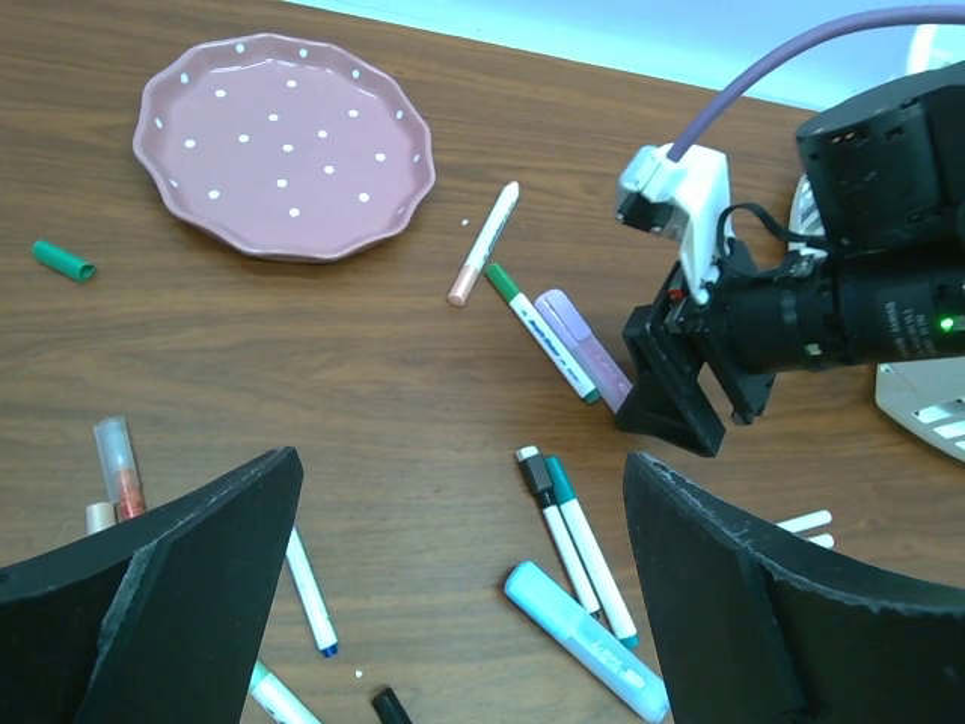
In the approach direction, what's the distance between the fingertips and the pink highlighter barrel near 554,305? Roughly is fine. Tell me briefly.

23 cm in the pointing direction.

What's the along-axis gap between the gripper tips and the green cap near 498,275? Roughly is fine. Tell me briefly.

Estimated 25 cm.

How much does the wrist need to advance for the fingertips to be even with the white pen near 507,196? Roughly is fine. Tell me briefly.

Something like 32 cm.

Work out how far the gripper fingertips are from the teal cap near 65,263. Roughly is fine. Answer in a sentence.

It measures 32 cm.

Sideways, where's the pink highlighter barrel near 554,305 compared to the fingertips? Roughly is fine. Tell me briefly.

Probably 5 cm right.

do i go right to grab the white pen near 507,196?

Yes.

